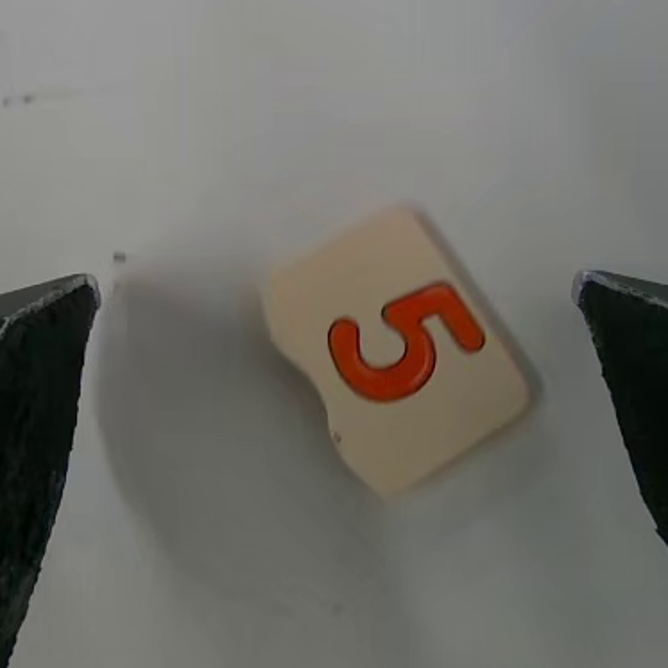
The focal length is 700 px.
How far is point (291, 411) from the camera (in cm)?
10.0
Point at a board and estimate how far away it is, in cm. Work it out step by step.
Pixel: (371, 314)
Edge pixels: (330, 242), (457, 456)
Apparent size = sqrt((457 - 330)**2 + (456 - 242)**2) = 249 px
Real size ~ 3.6 cm
Depth = focal length * real size / apparent size = 700 * 3.6 / 249 = 10.1 cm
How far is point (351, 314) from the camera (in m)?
0.103
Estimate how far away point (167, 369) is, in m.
0.103
